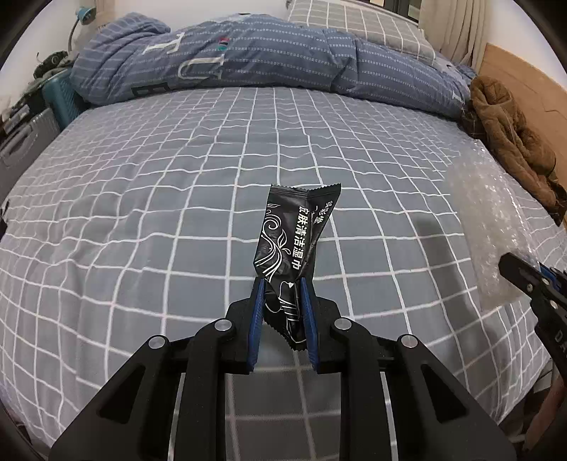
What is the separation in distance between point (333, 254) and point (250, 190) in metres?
0.113

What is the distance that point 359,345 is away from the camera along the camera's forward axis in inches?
2.45

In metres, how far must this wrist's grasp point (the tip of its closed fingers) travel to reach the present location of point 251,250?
0.067

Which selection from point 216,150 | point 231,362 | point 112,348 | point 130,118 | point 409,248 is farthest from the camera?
point 130,118

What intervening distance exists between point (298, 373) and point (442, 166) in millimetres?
432

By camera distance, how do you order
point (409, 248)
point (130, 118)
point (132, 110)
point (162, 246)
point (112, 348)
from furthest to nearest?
point (132, 110)
point (130, 118)
point (409, 248)
point (162, 246)
point (112, 348)

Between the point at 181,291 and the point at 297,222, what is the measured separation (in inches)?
4.12

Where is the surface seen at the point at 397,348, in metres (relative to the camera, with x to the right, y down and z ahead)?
(0.040, 0.040, 0.060)

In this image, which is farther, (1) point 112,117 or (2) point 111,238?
(1) point 112,117

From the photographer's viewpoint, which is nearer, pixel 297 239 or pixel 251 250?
pixel 297 239

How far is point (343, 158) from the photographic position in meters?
0.296

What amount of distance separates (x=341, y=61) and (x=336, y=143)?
0.389 meters

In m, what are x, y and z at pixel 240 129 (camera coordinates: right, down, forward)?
(-0.070, -0.179, 0.342)

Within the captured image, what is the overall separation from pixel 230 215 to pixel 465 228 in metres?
0.216

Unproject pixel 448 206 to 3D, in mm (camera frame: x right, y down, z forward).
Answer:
(242, -38, 248)

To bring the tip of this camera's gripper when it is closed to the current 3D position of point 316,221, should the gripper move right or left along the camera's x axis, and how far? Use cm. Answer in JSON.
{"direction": "right", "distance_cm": 2.4}

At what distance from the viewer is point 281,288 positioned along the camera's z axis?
121mm

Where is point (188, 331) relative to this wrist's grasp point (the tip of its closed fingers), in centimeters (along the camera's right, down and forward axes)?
(-6.8, 3.7, 0.7)

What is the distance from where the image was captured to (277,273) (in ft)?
0.420

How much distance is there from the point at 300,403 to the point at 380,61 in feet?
2.606

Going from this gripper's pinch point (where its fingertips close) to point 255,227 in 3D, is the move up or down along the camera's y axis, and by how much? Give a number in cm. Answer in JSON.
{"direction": "up", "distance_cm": 4.0}

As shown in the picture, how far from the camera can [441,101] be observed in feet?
1.810

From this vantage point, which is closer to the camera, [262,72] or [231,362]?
[231,362]

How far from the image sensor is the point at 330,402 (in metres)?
0.113

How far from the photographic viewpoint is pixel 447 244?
20.4cm

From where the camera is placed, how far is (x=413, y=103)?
572 mm

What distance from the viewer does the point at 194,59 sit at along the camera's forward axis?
17.87 inches
